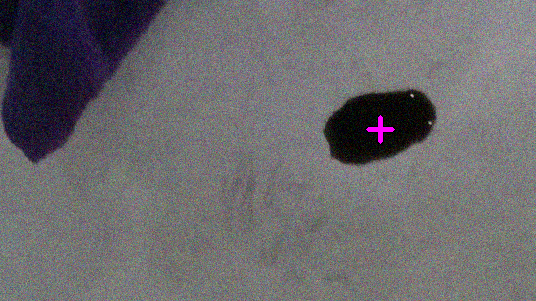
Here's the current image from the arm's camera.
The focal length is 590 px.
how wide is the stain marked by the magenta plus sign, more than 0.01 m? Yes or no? Yes
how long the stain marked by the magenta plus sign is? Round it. Around 0.04 m
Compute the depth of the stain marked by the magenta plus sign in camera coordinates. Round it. Around 0.24 m
